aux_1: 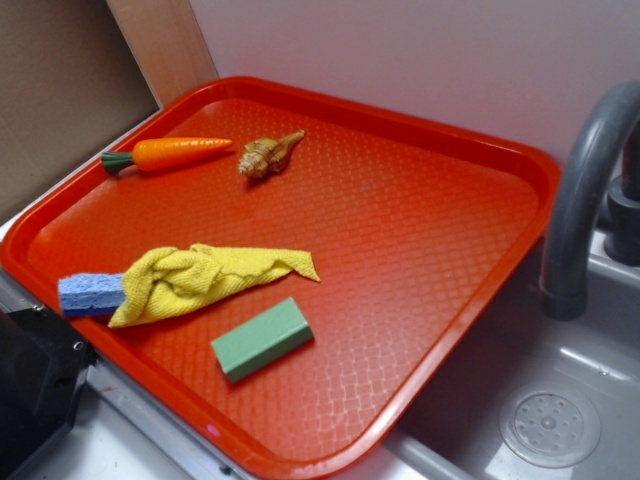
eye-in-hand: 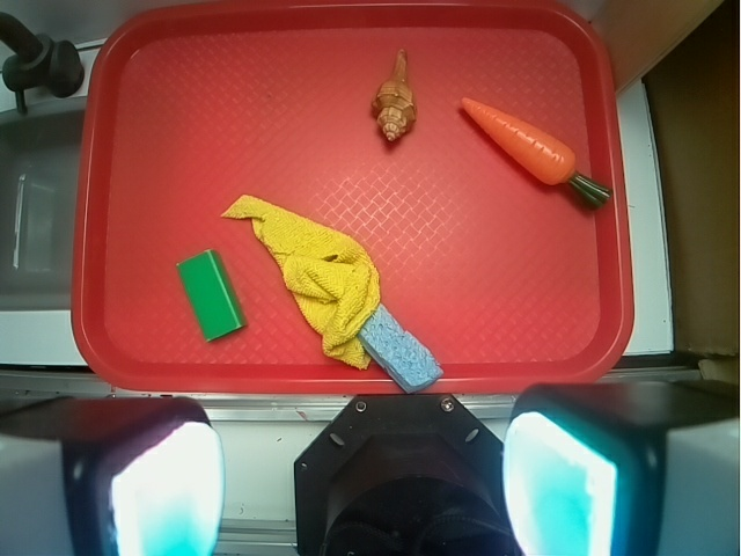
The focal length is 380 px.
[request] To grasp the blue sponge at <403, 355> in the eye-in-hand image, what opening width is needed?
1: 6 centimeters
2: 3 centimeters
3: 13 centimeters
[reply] 2
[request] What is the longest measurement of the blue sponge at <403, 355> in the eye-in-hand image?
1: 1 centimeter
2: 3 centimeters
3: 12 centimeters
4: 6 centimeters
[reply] 4
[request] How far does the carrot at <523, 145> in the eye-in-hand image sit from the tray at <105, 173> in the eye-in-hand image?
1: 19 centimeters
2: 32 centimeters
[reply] 2
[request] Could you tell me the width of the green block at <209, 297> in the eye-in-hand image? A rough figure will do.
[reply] 3 centimeters.
